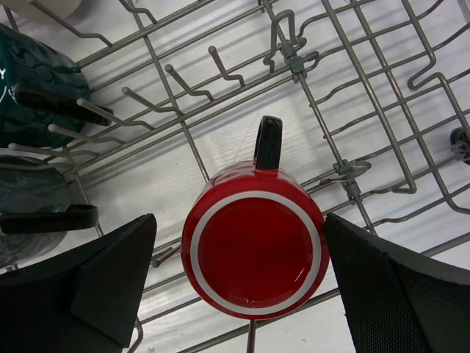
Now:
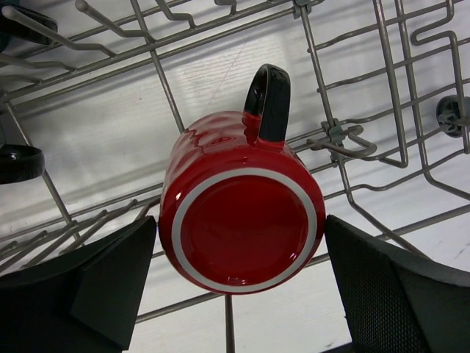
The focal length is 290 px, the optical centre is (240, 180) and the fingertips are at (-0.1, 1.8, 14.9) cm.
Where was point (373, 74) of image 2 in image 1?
[369, 116]
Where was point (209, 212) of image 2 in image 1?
[222, 232]
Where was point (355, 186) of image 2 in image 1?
[376, 222]
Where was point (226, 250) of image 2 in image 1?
[240, 268]
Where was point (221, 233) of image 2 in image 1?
[234, 252]
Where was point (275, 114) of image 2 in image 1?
[268, 148]
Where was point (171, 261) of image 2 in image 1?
[192, 283]
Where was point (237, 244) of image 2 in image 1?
[249, 262]
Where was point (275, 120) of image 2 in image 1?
[269, 153]
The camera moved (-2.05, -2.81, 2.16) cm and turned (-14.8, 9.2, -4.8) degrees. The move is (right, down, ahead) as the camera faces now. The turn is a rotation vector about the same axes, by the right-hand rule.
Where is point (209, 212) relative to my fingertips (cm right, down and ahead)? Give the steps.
Match in image 1: (222, 232)
Lens distortion: small
Corrected for the turn = (222, 232) rotated by (14.8, -9.2, 4.8) degrees = (173, 153)
Parallax in y = 153 - 212 = -59 px
Pixels from centre = 153 - 180 = -27 px
Depth = (focal length * move down - pixels from centre * move ahead) / parallax = (290 * (-2.81) - (-27) * 2.16) / (-59) = (-814.9 - (-58.32)) / (-59) = -756.58 / (-59) = 12.8 cm
Right of the camera = (x - centre x) * depth / focal length = (209 - 240) * 12.8 / 290 = -1.4 cm
Down from the camera = (y - centre y) * depth / focal length = (212 - 180) * 12.8 / 290 = 1.4 cm
Offset = (right, down, depth) - fingertips = (-1.4, 1.4, 12.8) - (-0.1, 1.8, 14.9) = (-1.3, -0.4, -2.1) cm
Between the fingers? no
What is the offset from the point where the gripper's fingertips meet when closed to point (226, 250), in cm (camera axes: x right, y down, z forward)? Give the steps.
Match in image 1: (240, 268)
Lens distortion: small
Corrected for the turn = (240, 268) rotated by (14.8, -9.2, 4.8) degrees = (190, 189)
Parallax in y = 189 - 250 = -61 px
Pixels from centre = 189 - 180 = 9 px
Depth = (focal length * move down - pixels from centre * move ahead) / parallax = (290 * (-2.81) - 9 * 2.16) / (-61) = (-814.9 - 19.44) / (-61) = -834.34 / (-61) = 13.7 cm
Right of the camera = (x - centre x) * depth / focal length = (226 - 240) * 13.7 / 290 = -0.7 cm
Down from the camera = (y - centre y) * depth / focal length = (250 - 180) * 13.7 / 290 = 3.3 cm
Offset = (right, down, depth) - fingertips = (-0.7, 3.3, 13.7) - (-0.1, 1.8, 14.9) = (-0.6, 1.5, -1.2) cm
Between the fingers? yes
